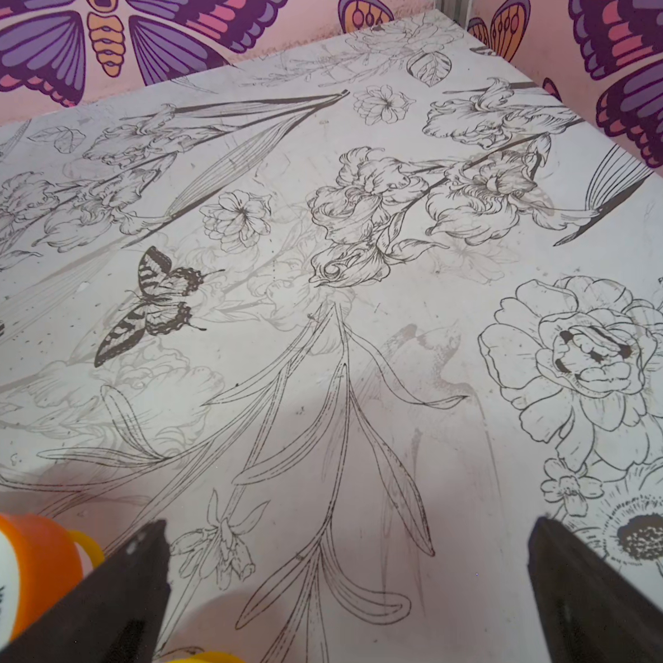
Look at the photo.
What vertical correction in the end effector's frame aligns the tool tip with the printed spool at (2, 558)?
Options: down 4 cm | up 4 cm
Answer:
down 4 cm
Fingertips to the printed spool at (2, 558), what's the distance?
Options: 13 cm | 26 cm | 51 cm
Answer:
13 cm
